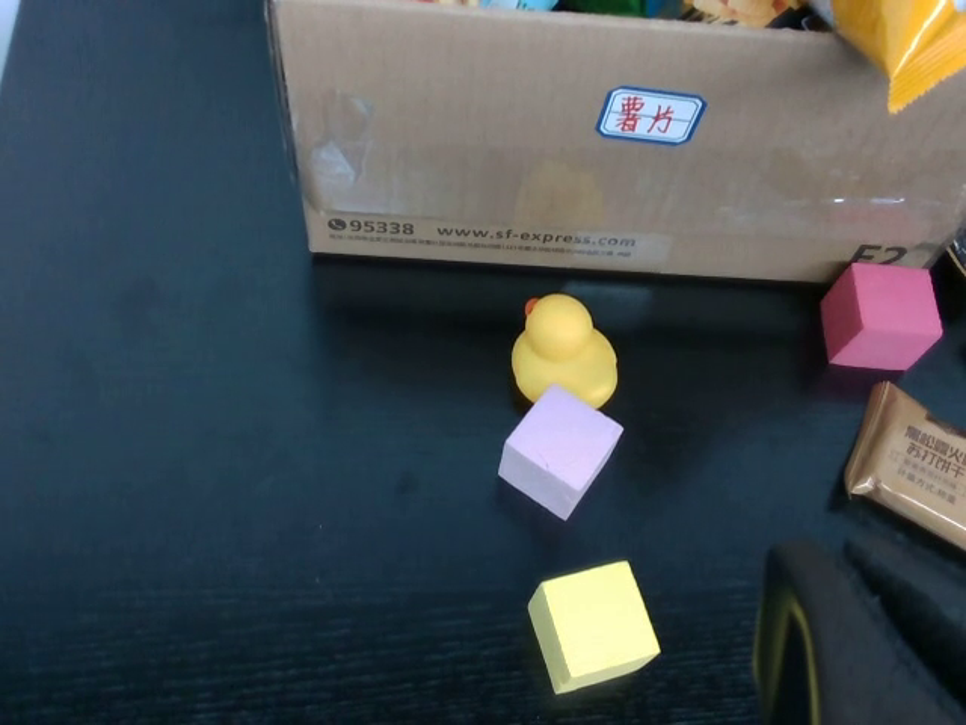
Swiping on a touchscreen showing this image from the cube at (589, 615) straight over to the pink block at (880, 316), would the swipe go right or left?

Right

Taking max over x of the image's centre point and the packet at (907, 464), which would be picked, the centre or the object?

The object

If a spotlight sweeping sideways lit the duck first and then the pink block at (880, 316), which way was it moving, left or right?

Right

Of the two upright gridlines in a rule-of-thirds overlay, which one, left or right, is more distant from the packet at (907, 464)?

Left

